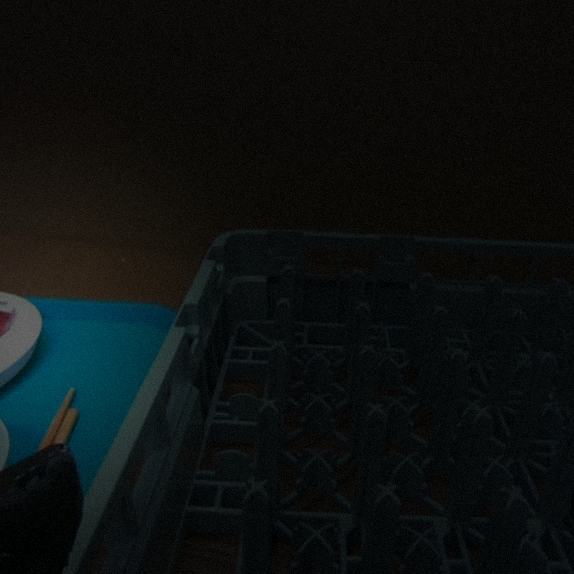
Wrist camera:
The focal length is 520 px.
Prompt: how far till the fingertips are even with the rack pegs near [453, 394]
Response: Around 17.8 cm

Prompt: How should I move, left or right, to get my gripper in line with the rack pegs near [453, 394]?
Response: Right

